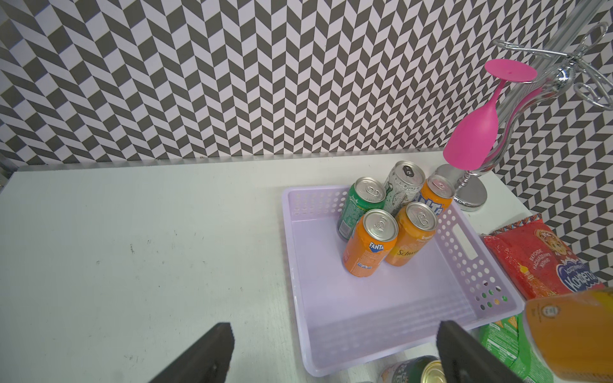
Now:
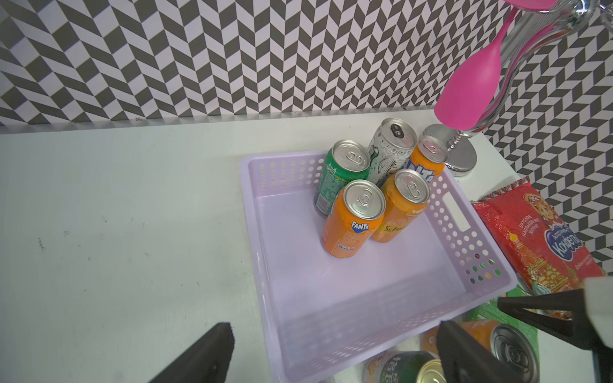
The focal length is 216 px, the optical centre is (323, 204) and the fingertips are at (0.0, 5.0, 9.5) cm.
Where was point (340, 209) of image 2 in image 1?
[360, 232]
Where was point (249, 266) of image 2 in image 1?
[282, 278]
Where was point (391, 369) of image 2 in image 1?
[401, 370]
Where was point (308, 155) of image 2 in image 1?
[334, 188]
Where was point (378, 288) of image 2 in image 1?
[393, 307]
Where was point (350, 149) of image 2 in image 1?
[369, 185]
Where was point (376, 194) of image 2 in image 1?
[390, 221]
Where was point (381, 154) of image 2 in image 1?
[395, 189]
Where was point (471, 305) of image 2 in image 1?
[478, 324]
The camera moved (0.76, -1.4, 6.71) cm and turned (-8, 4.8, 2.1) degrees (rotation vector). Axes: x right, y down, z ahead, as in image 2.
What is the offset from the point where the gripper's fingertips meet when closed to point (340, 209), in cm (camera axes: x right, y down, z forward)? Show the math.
Match in image 1: (360, 232)
Lens distortion: small
With the camera's turn undone = (360, 232) rotated by (8, -4.8, -2.1) degrees = (342, 201)
Shift in y = 201 - 209 = -8 px, too small to triangulate
Depth by eye: about 25.7 cm
Right of the camera = (x - centre x) * depth / focal length = (340 - 323) * 25.7 / 216 = 2.0 cm
Down from the camera = (y - centre y) * depth / focal length = (209 - 204) * 25.7 / 216 = 0.6 cm
From the fingertips = (right, down, depth) - fingertips = (2.0, 0.6, 25.7) - (0.0, 5.0, 9.5) = (2.0, -4.4, 16.2) cm
Would closing now pinch that exact spot? no
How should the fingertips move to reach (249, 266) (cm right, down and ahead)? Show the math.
Match in image 1: (282, 278)
Lens distortion: small
With the camera's turn undone = (282, 278) rotated by (8, -4.8, -2.1) degrees = (267, 248)
Shift in x = 267 - 249 = 18 px
Pixels from centre = 267 - 323 = -56 px
Depth = (focal length * move right - pixels from centre * move ahead) / shift = (216 * 0.76 - (-56) * 6.71) / 18 = (164.16 - (-375.76)) / 18 = 539.92 / 18 = 30.0 cm
Right of the camera: about -10.4 cm
Down from the camera: about 8.2 cm
From the fingertips = (right, down, depth) - fingertips = (-10.4, 8.2, 30.0) - (0.0, 5.0, 9.5) = (-10.4, 3.2, 20.5) cm
Would closing now pinch that exact spot? no
